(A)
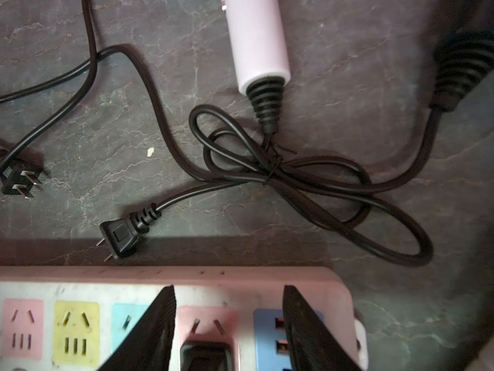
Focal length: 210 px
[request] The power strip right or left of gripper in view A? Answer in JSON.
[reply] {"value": "left"}
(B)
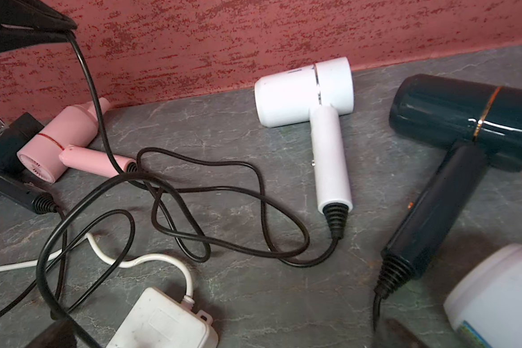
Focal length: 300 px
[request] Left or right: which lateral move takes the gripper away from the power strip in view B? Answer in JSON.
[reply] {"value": "right"}
